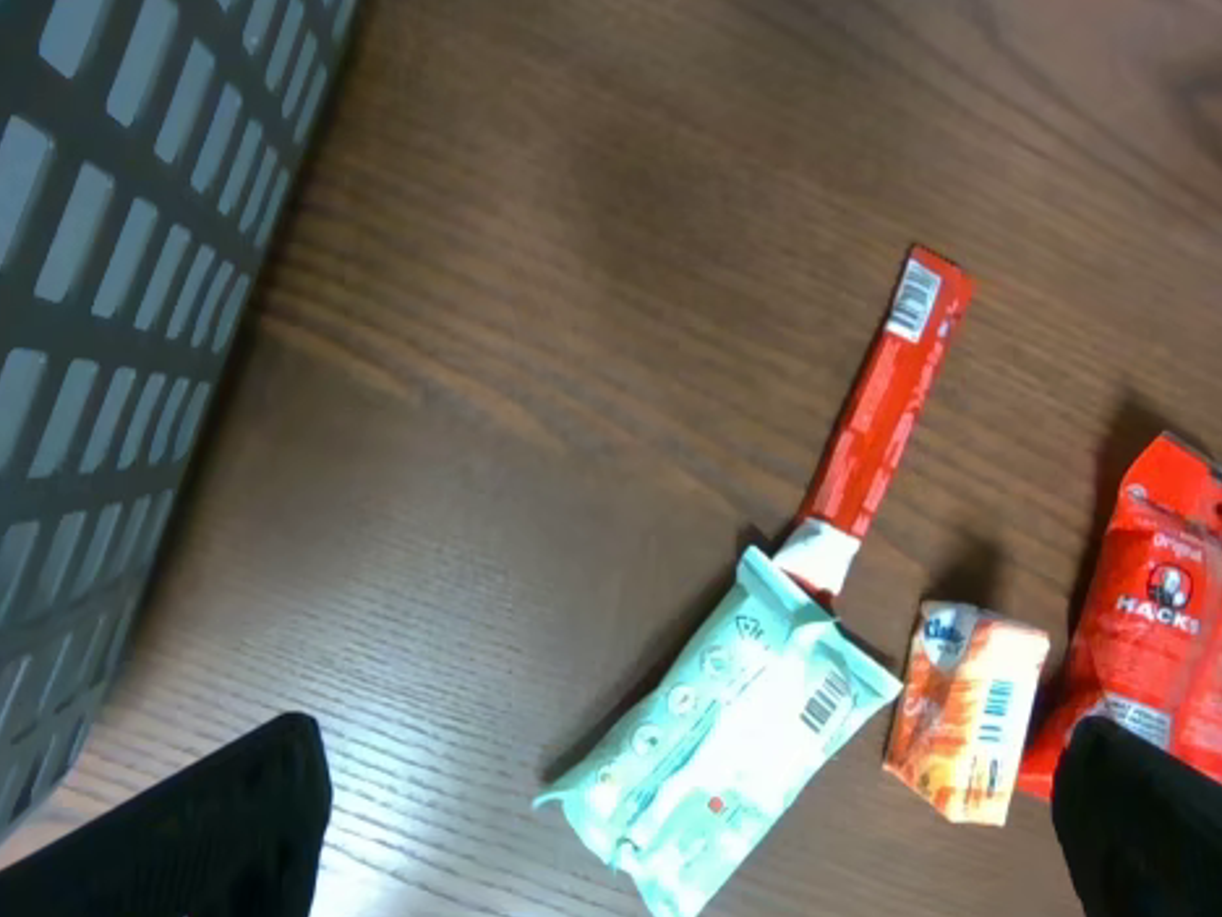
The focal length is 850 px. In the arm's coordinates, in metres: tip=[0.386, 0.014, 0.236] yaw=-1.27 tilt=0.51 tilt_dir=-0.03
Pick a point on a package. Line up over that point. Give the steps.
Package: pixel (1191, 602)
Going straight down, the gripper lands at: (568, 563)
Error right in the picture ≈ 0.242 m
Error up in the picture ≈ -0.011 m
Picture right, in the arm's axes = (cos(yaw), sin(yaw)) = (cos(-1.27), sin(-1.27)) = (0.296, -0.955)
Picture up, in the arm's axes = (-sin(yaw), cos(yaw)) = (0.955, 0.296)
Move = error right · picture right + error up · picture up = 0.242 · (0.296, -0.955) + (-0.011) · (0.955, 0.296) = (0.061, -0.234) m
Goal = tip + move = (0.386, 0.014) + (0.061, -0.234) = (0.447, -0.220) m
Distance to move = √(0.061² + (-0.234)²) = 0.242 m
Already lined up (within 0.02 m)? 0.242 ≥ 0.02, so no
